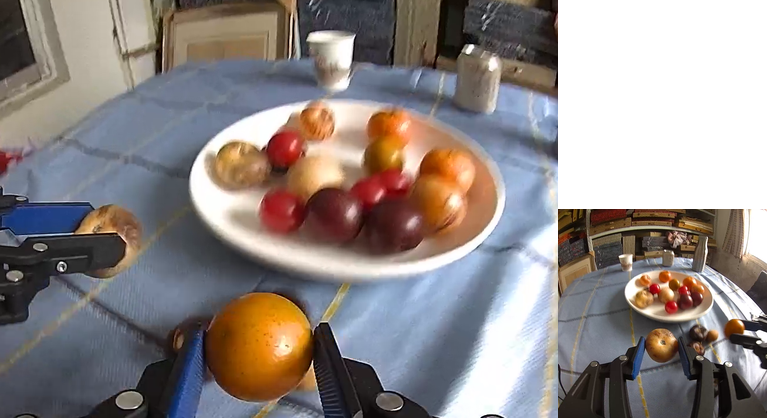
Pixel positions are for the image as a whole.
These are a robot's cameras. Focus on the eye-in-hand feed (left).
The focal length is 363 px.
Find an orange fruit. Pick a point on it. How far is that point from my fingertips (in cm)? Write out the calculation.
Where the fingertips would meet: at (264, 341), depth ≈ 12.9 cm
Orange fruit: at (259, 350), depth ≈ 11.4 cm
Forward = object depth − fingertip depth = 11.4 − 12.9 = -1.5 cm
Right of the fingertips ≈ -0.2 cm
Down from the fingertips ≈ -0.1 cm
Straight-line distance = √(forward² + right² + down²) = √((-1.5)² + (-0.2)² + (-0.1)²) = 1.5 cm
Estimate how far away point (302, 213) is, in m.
0.247
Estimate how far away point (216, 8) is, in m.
1.336
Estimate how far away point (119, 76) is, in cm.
142.5
